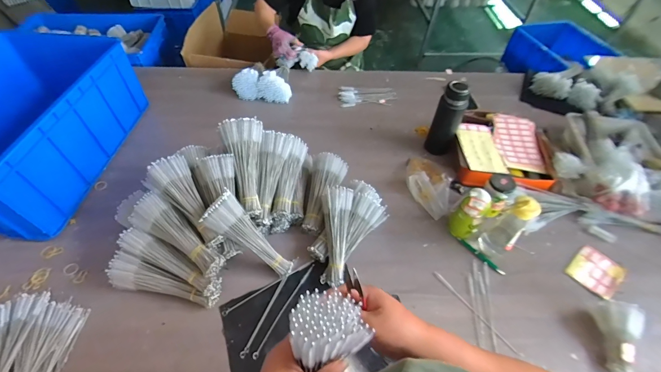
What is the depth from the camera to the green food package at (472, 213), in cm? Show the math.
Opposite edges: (486, 191), (452, 235)
Real size across the line of sight ≈ 14.1 cm
Apparent size = sqrt((486 - 452)^2 + (235 - 191)^2) = 56 px
Focal length ≈ 320 px
Depth = focal length * real size / apparent size = 320 * 14.1 / 56 = 80.6 cm
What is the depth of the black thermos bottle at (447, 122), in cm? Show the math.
Opposite edges: (462, 81), (431, 154)
Real size across the line of sight ≈ 24.1 cm
Apparent size = sqrt((462 - 431)^2 + (154 - 81)^2) = 79 px
Depth = focal length * real size / apparent size = 320 * 24.1 / 79 = 97.6 cm
